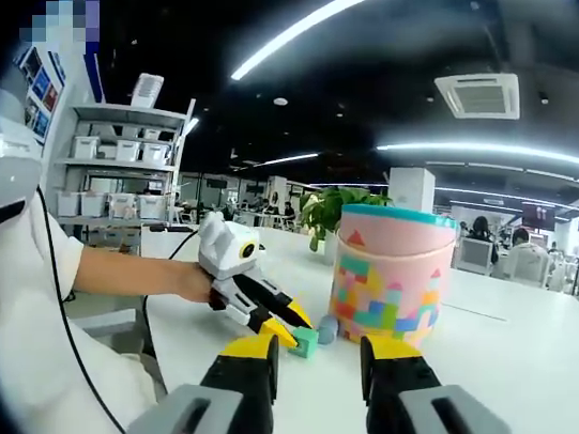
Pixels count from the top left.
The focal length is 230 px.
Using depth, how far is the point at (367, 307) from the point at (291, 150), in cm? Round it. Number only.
556
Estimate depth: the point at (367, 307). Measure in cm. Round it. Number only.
28
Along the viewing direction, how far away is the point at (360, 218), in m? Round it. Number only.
0.30
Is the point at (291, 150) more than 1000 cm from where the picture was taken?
no
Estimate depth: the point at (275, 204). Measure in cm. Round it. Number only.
614
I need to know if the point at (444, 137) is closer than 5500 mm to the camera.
yes
